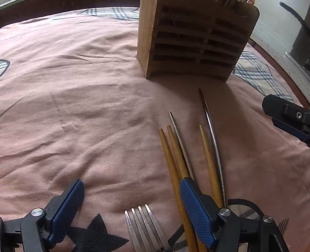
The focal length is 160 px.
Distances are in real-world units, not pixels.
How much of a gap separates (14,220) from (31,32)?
0.403 m

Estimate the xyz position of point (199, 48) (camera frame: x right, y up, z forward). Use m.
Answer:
(0.059, 0.098, 0.185)

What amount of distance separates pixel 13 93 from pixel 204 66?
0.255 m

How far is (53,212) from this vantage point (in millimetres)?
64

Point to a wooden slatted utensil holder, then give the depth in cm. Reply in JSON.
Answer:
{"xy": [196, 35], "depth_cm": 16.8}

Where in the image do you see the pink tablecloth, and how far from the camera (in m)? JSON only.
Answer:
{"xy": [58, 101], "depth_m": 0.149}

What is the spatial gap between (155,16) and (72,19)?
0.317 m

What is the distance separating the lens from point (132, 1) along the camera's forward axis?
38.08 inches

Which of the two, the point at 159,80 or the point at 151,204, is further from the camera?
the point at 159,80

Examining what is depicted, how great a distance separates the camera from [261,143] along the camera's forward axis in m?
0.177

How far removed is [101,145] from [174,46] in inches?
5.41

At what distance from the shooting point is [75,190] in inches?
3.64

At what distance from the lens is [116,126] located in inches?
5.79

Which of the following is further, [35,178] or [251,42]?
[251,42]

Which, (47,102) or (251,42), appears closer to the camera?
(47,102)

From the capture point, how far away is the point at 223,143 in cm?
16.3

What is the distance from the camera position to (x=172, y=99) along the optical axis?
18.5cm

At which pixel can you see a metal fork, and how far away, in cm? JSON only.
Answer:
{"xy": [151, 244], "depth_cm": 9.4}

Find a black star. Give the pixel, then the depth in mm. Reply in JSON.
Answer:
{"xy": [93, 244], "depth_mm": 84}

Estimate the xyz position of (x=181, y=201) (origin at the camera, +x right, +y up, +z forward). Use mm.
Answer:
(22, -58, 117)

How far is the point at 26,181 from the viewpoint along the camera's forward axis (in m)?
0.094
